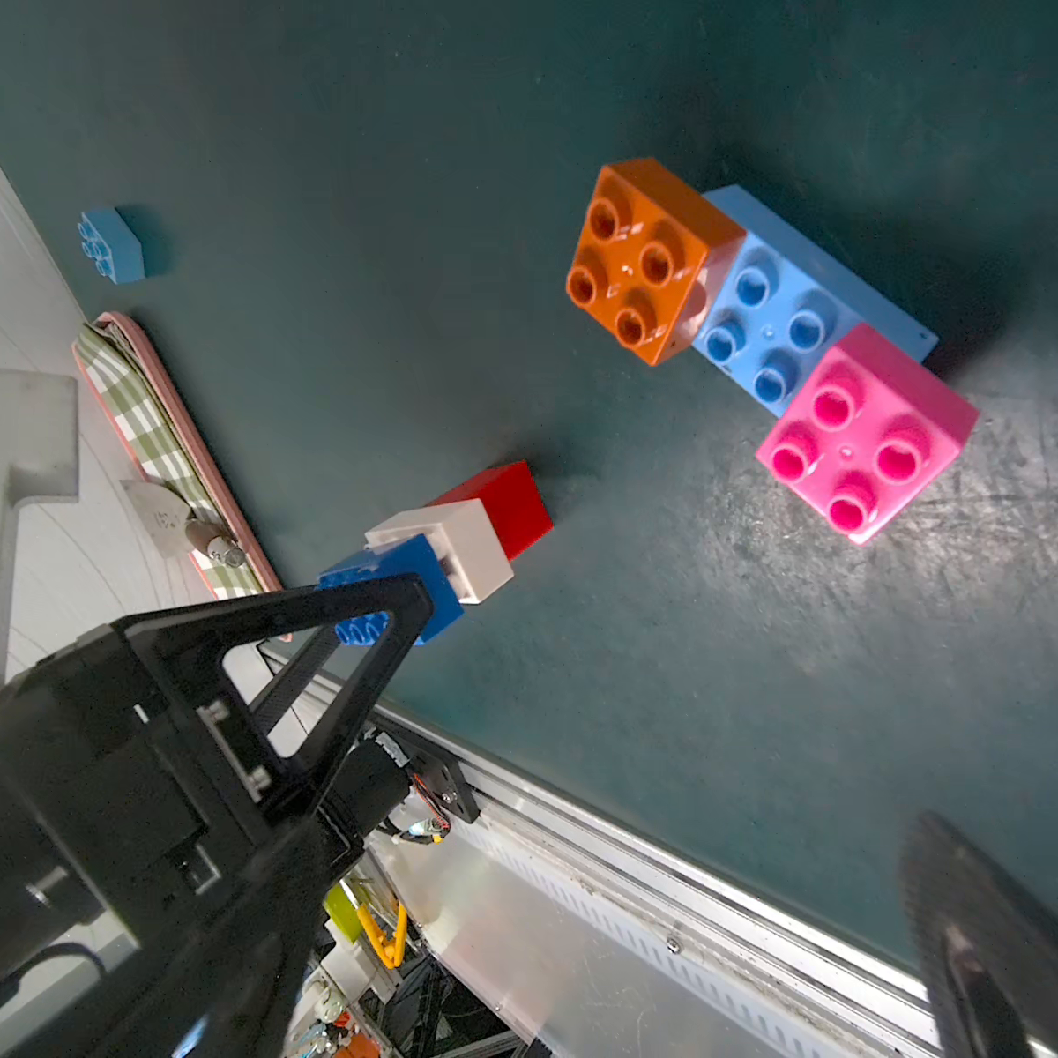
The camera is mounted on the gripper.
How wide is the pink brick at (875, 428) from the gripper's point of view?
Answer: 1.2 inches
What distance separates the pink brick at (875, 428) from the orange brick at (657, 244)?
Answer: 2.3 inches
